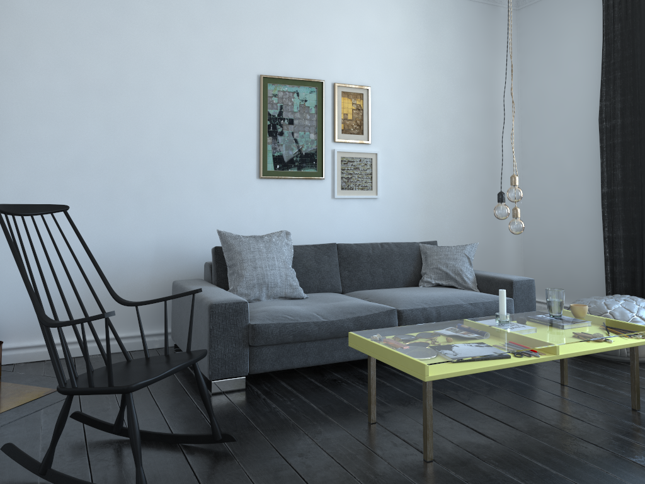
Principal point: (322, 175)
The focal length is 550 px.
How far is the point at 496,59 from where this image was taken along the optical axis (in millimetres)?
5454

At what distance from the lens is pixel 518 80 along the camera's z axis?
5.57 metres

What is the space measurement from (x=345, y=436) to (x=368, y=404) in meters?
0.21

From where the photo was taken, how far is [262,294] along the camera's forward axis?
3.53m

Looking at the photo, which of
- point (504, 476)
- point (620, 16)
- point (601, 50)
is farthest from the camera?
point (601, 50)

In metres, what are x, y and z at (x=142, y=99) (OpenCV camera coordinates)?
(-1.29, -0.54, 3.96)

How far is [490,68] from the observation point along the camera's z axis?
5.42 m

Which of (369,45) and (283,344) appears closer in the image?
(283,344)

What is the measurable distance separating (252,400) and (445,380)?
3.64 feet

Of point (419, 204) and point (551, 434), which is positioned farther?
point (419, 204)

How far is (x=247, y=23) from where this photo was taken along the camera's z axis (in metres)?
4.34

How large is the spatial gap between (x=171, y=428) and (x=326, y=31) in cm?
326

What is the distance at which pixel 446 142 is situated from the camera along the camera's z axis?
5.13 meters

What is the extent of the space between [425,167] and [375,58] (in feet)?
3.50

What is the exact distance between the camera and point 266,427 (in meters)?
2.50

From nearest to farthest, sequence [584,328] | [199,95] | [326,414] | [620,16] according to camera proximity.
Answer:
[326,414] < [199,95] < [620,16] < [584,328]

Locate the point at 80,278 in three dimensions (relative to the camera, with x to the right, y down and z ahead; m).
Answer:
(-1.62, 0.69, 3.72)

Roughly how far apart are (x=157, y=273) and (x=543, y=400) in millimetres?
2595

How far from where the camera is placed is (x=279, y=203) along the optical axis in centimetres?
438

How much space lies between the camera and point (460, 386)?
3062mm

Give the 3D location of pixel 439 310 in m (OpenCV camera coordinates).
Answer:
(0.75, 0.86, 3.55)

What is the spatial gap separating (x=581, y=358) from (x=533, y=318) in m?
6.22
